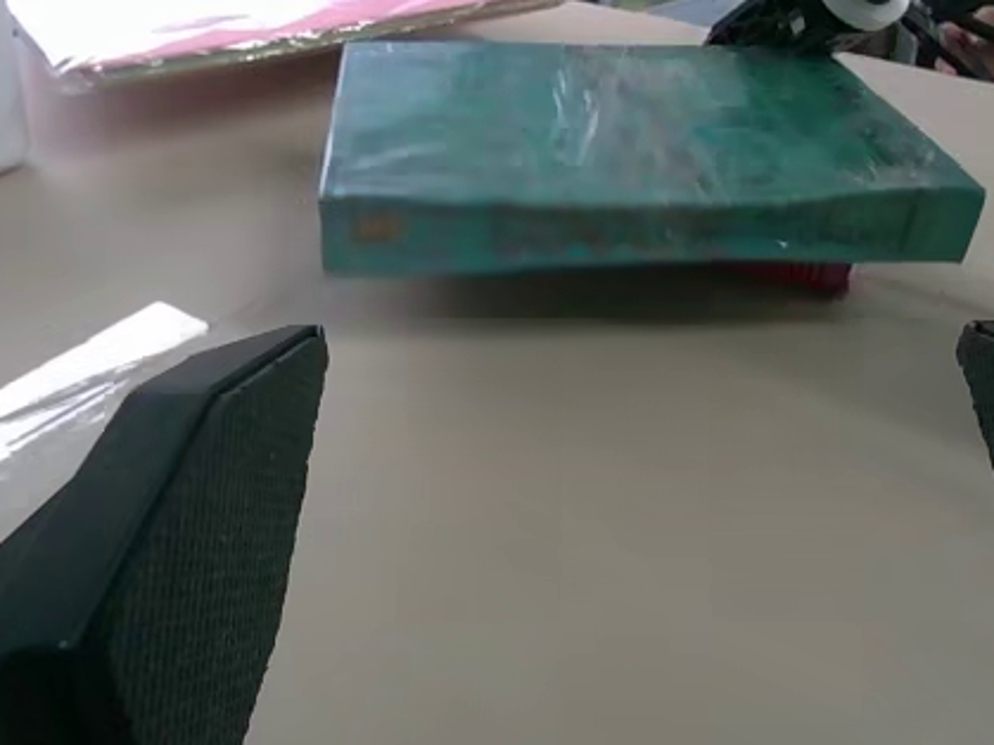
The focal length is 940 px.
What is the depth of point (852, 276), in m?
0.370
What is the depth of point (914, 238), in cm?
33.0
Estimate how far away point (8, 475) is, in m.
0.250
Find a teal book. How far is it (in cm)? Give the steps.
Location: (478, 155)
Opposite edges: (326, 158), (950, 158)
Size in the image = 950 - 326 = 624 px
Physical size ≈ 22.4 cm
Distance from the camera = focal length * physical size / size in the image = 940 * 22.4 / 624 = 33.7 cm
